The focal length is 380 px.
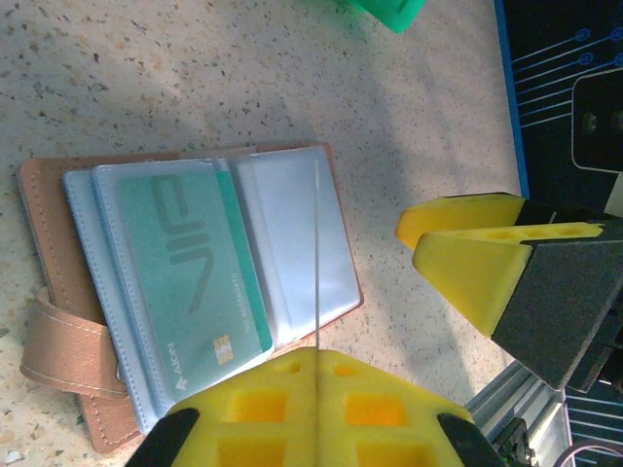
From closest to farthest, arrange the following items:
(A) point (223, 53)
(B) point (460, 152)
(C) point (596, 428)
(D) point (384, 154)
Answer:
(A) point (223, 53) → (D) point (384, 154) → (B) point (460, 152) → (C) point (596, 428)

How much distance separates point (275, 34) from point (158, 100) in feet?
0.31

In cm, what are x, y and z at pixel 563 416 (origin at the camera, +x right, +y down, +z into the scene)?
(38.3, 28.0, 57.0)

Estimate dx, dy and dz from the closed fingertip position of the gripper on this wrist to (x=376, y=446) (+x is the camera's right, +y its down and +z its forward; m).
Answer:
(0.009, -0.002, -0.036)

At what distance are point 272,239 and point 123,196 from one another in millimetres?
73

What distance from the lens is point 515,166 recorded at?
538 mm

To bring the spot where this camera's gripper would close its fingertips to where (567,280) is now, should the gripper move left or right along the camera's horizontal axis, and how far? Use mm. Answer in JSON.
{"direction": "right", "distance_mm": 83}

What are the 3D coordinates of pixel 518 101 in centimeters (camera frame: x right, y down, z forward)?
(33.9, -21.5, 61.5)

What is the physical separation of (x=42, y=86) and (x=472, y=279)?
0.17 meters

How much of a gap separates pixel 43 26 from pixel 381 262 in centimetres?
22.1

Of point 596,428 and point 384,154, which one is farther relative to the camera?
point 596,428

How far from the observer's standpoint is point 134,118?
15.6 cm

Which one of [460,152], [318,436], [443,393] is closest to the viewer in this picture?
[318,436]

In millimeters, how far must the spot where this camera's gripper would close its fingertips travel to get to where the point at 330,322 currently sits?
128

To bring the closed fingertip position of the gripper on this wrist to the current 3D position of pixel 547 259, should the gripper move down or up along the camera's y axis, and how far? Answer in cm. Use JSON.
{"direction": "up", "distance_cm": 2.6}

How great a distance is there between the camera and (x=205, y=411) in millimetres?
63

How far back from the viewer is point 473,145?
0.43 meters

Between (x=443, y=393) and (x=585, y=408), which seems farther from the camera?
(x=585, y=408)

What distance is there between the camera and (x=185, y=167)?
0.517 feet

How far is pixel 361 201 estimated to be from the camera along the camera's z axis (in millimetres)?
263

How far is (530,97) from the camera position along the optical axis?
1.979ft

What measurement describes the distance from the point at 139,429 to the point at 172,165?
0.10m

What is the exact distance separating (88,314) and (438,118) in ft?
1.13

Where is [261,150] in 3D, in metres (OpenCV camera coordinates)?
(-0.027, -0.044, 0.203)

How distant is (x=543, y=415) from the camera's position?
499mm

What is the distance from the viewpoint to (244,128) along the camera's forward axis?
19.7 centimetres
